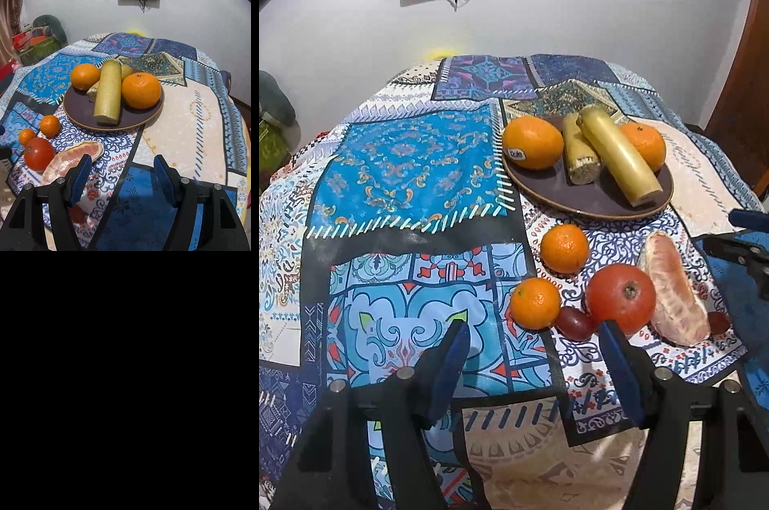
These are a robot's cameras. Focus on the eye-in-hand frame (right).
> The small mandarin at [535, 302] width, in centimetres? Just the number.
3.2
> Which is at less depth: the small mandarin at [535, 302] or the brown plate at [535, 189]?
small mandarin
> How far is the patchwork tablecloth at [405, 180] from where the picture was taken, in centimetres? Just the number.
22.5
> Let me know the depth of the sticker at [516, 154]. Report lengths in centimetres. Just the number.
22.1
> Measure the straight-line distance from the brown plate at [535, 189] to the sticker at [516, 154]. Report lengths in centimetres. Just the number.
3.8
